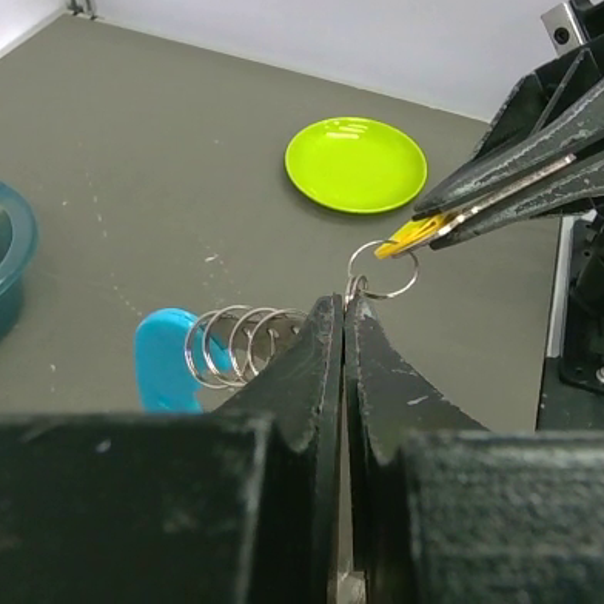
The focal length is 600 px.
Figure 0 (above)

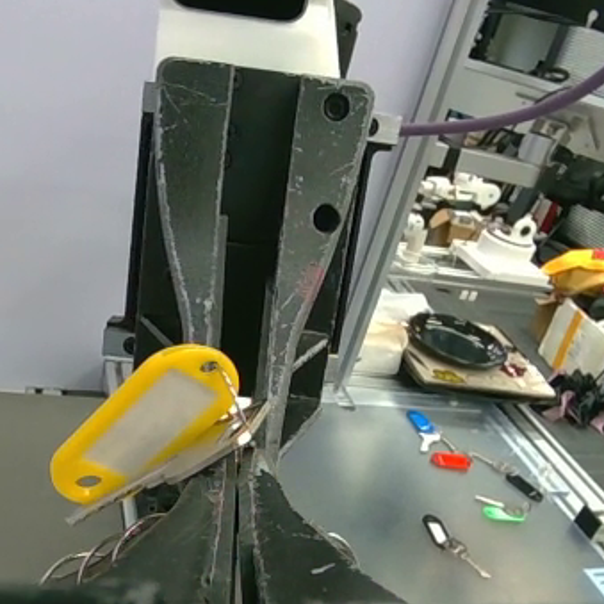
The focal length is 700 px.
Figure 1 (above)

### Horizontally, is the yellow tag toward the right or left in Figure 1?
left

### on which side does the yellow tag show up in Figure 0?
right

